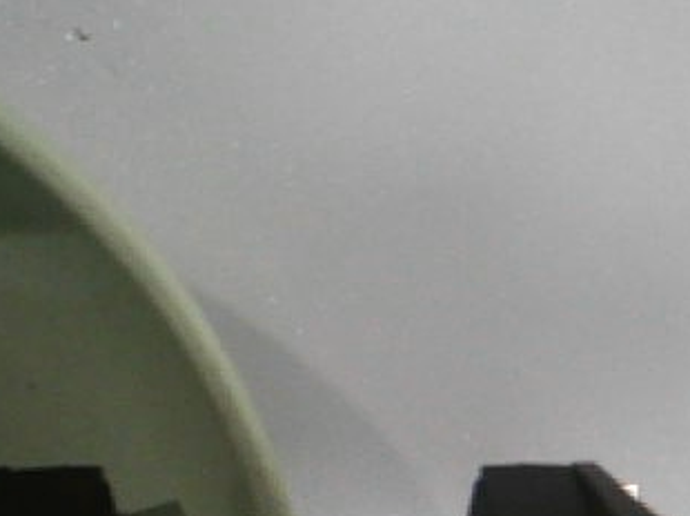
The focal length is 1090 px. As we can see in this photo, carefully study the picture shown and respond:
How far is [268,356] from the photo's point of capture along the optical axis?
15.7 centimetres

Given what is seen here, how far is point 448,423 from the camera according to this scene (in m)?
0.159

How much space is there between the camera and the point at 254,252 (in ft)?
0.512

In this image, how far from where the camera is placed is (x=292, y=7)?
154 mm

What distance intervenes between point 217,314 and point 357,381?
22 millimetres

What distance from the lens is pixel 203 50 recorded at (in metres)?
0.154

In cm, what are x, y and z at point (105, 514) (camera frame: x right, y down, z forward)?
(-2.2, 2.4, 10.2)

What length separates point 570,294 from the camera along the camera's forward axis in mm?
159

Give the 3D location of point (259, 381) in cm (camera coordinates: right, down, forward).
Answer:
(-1.2, 1.8, 15.7)

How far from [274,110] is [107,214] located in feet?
0.092

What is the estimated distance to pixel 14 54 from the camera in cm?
15.2

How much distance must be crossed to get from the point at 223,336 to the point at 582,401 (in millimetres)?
52

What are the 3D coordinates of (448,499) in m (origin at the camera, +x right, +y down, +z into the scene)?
(0.015, 0.035, 0.160)

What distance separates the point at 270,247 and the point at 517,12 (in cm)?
4.8

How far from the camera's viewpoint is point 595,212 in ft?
0.520

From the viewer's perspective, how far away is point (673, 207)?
159mm
